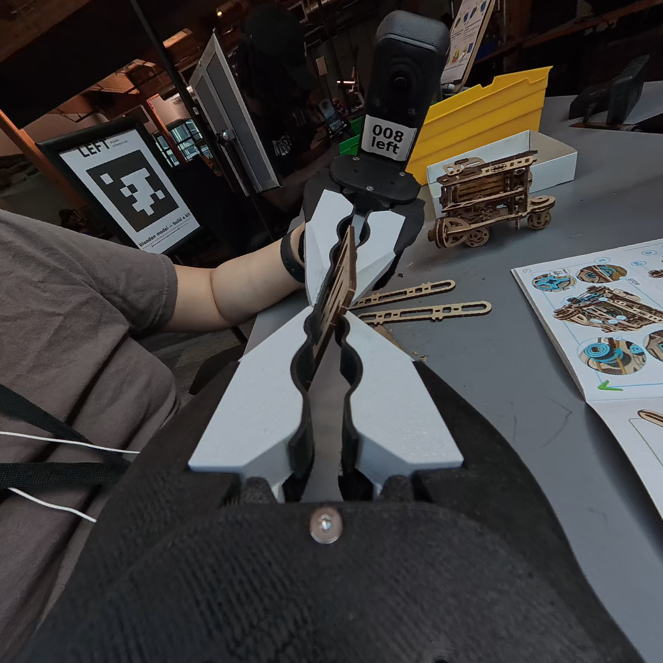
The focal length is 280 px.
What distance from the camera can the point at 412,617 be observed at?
4.0 cm

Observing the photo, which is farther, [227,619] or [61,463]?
[61,463]

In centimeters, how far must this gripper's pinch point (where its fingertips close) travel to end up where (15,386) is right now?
25.4

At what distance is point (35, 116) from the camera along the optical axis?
413.7 cm

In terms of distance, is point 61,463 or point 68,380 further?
point 68,380

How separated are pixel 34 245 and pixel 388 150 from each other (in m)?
0.340

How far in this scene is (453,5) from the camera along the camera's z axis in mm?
3911

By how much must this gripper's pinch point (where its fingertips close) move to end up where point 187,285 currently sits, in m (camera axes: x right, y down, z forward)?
(-0.206, -0.054, 0.249)

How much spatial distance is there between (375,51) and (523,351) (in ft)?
0.718

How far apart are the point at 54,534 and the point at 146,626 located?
0.768ft

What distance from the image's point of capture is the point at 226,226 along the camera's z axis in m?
1.217

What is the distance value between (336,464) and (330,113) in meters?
1.572

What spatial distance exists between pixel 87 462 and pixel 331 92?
19.843ft

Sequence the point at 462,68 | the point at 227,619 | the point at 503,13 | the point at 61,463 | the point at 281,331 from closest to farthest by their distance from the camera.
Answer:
the point at 227,619, the point at 281,331, the point at 61,463, the point at 462,68, the point at 503,13

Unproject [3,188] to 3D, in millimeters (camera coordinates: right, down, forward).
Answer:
(-5191, -2272, 4404)

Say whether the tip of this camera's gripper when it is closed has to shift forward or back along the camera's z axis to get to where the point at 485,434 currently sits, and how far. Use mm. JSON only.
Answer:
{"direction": "back", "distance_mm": 83}

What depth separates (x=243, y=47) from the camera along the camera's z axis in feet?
2.981

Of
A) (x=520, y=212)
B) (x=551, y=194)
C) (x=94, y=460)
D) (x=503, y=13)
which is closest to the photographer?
(x=94, y=460)

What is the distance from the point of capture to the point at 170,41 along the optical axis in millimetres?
4432

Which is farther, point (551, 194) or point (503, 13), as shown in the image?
point (503, 13)

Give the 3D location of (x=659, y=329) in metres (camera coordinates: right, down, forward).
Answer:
(0.201, -0.001, 0.170)

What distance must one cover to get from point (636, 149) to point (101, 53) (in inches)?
236.79

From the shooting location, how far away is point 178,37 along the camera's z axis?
451.4cm

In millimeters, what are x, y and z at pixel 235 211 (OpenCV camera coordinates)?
(-465, -584, 1351)

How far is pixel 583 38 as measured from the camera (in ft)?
6.194

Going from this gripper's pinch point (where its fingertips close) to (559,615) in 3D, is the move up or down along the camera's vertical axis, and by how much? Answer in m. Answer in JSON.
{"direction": "down", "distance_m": 0.054}

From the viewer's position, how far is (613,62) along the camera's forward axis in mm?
1905
